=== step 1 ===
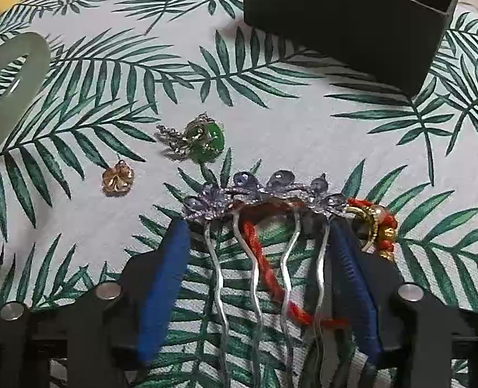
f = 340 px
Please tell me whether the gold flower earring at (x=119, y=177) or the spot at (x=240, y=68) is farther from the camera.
The spot at (x=240, y=68).
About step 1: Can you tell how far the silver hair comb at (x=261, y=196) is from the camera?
137 mm.
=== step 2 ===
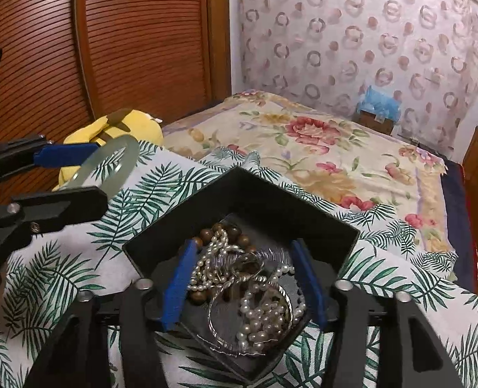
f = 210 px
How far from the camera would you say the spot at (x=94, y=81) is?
602 mm.
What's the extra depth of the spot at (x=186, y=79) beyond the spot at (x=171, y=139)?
213 mm.
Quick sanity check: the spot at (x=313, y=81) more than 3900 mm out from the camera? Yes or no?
No.
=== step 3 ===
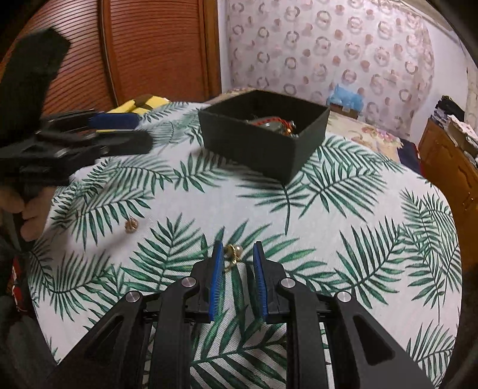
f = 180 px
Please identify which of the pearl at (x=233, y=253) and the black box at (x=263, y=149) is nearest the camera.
The pearl.
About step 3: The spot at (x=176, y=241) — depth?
149 mm.
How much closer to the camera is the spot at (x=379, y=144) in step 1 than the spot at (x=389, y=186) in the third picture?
28 mm.
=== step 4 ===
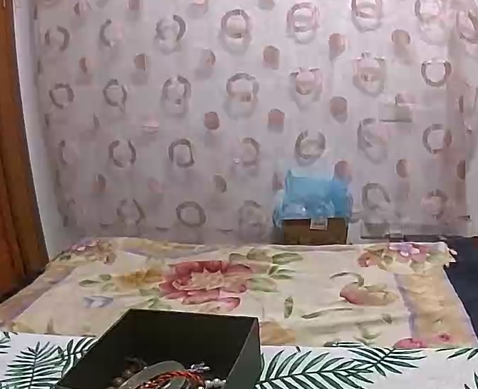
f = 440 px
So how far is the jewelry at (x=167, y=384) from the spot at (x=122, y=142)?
2047 mm.
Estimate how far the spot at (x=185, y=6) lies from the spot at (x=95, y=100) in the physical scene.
674 mm.
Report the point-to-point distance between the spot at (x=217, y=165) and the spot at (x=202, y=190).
148 mm.
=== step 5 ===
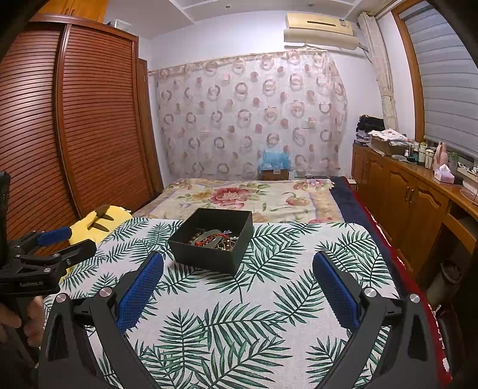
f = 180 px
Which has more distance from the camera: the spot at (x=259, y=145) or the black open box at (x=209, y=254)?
The spot at (x=259, y=145).
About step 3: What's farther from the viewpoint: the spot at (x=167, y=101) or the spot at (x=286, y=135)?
The spot at (x=167, y=101).
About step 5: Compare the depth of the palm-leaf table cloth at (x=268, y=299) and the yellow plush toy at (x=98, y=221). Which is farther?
The yellow plush toy.
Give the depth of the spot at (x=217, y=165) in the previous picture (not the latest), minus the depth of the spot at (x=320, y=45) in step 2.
822 mm.
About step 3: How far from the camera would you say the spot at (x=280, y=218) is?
161 mm.
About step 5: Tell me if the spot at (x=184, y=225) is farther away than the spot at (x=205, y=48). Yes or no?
No.
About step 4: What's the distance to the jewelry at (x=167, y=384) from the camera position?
306 mm.
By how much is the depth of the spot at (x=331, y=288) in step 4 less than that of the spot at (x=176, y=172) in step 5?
1178 mm.
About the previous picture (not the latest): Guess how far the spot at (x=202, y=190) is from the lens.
2239 mm.
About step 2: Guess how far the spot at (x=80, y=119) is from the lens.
651 mm.
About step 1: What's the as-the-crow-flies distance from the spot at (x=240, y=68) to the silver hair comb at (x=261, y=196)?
90 mm.
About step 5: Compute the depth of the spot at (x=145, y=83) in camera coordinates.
1772 mm.
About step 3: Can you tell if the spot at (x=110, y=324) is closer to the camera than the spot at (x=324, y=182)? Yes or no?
Yes.
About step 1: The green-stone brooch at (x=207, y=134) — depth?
152 mm.
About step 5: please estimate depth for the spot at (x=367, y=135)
1532 mm.
